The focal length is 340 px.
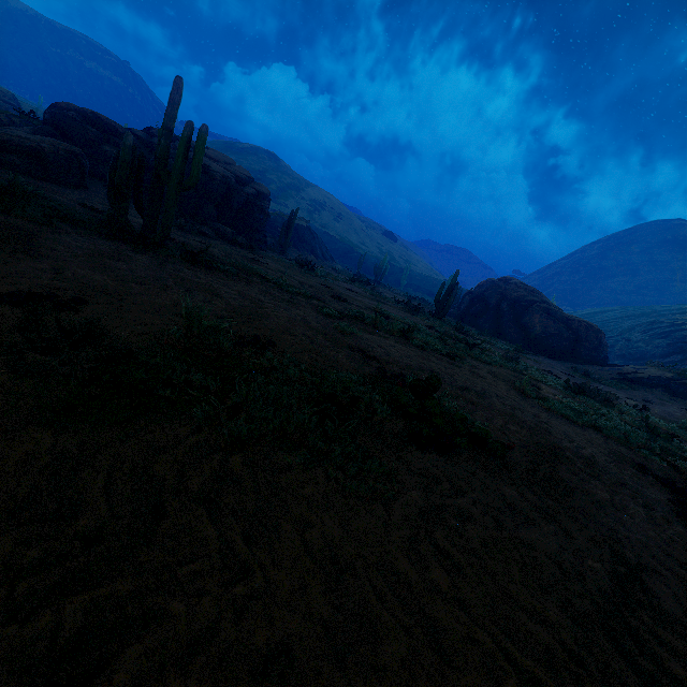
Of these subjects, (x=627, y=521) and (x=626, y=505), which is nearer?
(x=627, y=521)

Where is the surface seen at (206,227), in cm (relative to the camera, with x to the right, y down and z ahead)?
(-717, -610, 1798)

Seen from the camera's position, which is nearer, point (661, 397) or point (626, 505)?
point (626, 505)

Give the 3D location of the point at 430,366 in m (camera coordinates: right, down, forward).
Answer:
(1.84, 0.48, 7.21)

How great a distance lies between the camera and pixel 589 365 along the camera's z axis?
22531 millimetres

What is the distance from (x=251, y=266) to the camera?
1127 centimetres

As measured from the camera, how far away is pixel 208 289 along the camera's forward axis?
6.45 m

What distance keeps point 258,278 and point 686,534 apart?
32.3 feet

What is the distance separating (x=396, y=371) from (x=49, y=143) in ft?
54.5

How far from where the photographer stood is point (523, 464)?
3.88m

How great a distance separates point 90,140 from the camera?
56.0ft

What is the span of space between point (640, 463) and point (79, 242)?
34.4ft

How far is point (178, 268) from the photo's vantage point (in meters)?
7.23

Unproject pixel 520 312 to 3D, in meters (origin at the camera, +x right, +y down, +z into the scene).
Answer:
(12.98, -2.25, 25.25)

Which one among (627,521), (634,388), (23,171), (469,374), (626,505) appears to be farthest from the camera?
(634,388)

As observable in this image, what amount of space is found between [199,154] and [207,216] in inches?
445

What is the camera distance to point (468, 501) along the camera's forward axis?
2695mm

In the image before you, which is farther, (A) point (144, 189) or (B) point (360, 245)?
(B) point (360, 245)

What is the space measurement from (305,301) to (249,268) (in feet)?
9.36

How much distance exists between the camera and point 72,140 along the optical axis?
17031mm

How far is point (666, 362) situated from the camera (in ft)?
108

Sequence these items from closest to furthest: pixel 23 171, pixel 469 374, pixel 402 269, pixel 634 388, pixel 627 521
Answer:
pixel 627 521, pixel 469 374, pixel 23 171, pixel 634 388, pixel 402 269

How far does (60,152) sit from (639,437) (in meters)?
20.1
